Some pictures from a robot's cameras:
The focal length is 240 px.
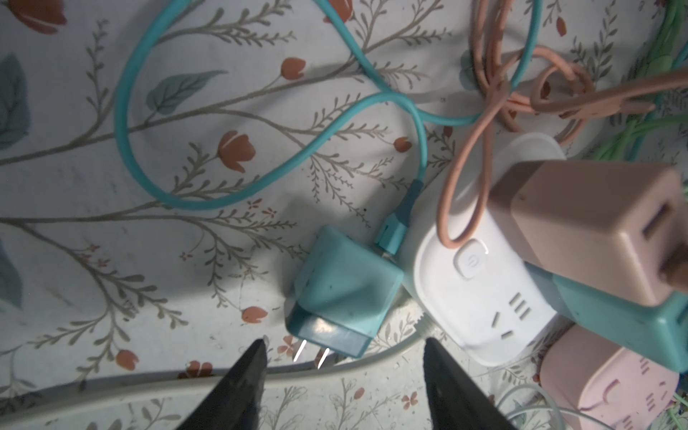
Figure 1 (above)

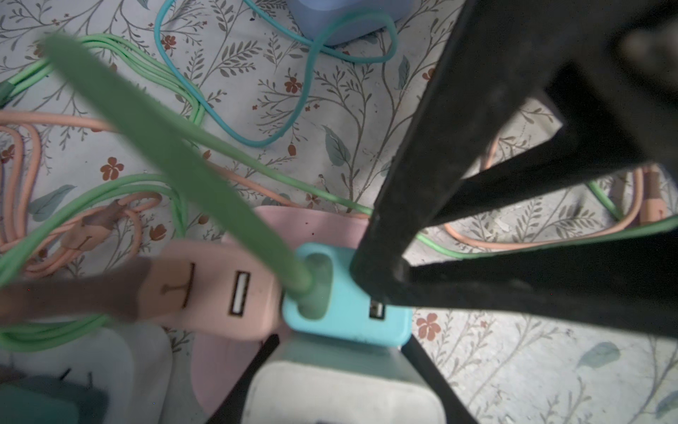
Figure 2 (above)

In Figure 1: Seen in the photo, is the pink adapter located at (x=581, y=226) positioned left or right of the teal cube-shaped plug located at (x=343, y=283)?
Right
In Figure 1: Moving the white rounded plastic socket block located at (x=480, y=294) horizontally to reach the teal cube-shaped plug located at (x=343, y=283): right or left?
Left
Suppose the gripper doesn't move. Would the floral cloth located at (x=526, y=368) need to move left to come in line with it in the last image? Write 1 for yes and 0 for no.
1
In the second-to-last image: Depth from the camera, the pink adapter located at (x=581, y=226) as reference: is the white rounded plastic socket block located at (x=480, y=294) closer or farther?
Farther
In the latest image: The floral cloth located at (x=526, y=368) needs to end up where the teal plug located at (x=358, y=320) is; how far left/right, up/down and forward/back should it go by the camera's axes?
9.9 cm left, 5.2 cm up and 6.3 cm back
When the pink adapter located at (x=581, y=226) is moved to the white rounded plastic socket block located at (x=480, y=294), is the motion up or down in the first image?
Down
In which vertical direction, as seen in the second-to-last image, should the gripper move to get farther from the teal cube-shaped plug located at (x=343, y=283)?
Down
